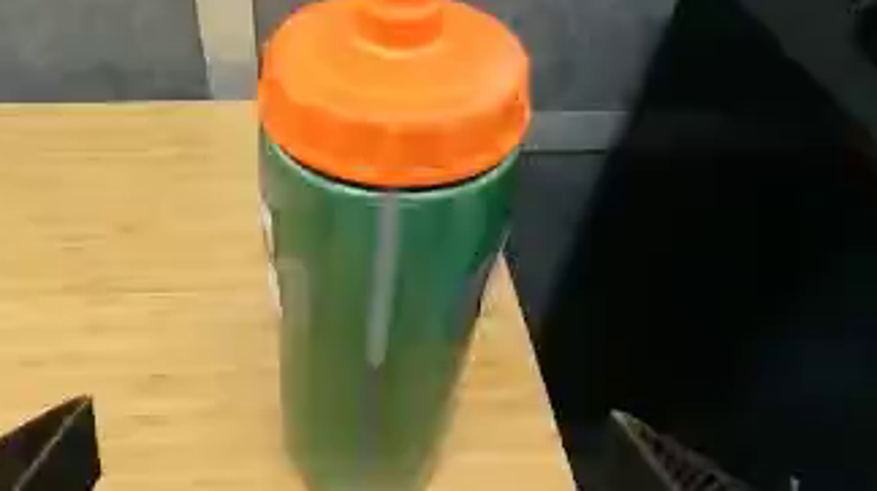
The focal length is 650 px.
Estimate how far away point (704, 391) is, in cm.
48.4
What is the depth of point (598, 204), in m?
0.657
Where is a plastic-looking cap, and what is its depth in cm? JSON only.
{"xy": [392, 88], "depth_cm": 14.9}
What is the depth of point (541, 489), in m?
0.303
